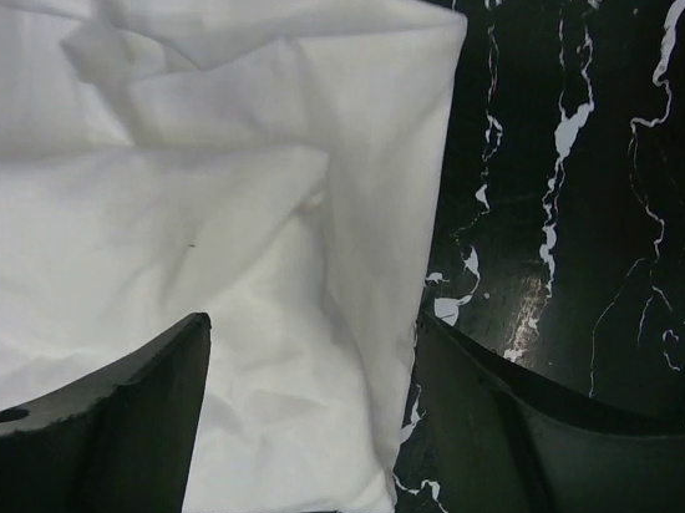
Q: what's the side-to-side gap from the fingers to the white cloth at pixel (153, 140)
Use inches. No need to be exact. Count right as positive.
A: -3
